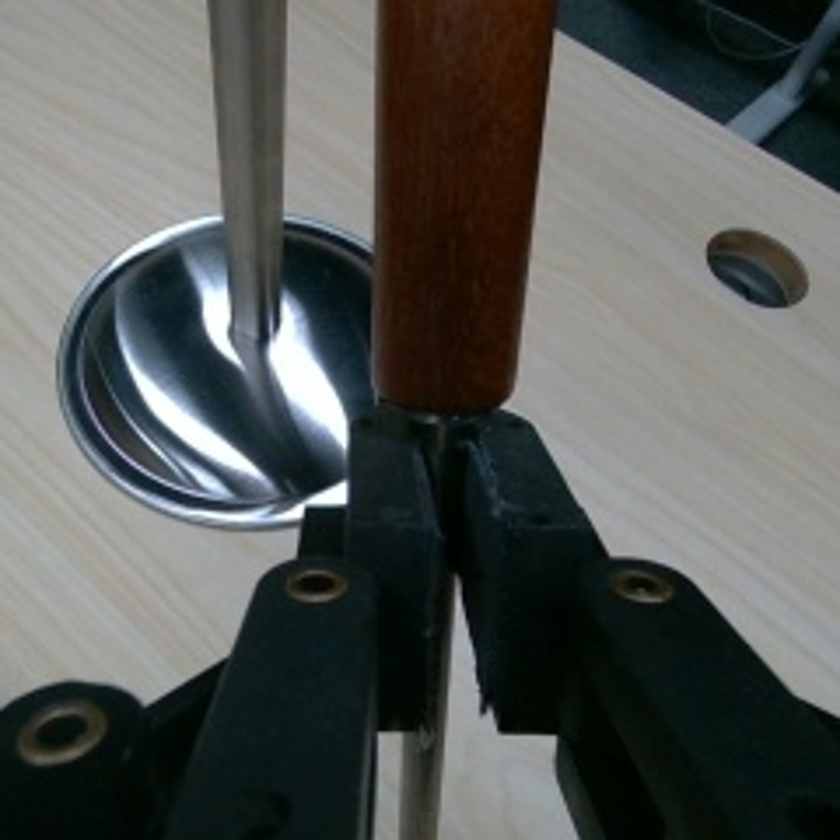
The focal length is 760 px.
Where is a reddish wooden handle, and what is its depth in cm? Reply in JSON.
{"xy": [460, 47], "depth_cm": 7.6}
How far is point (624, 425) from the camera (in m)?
0.302
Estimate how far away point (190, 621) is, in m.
0.243
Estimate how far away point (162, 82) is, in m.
0.383
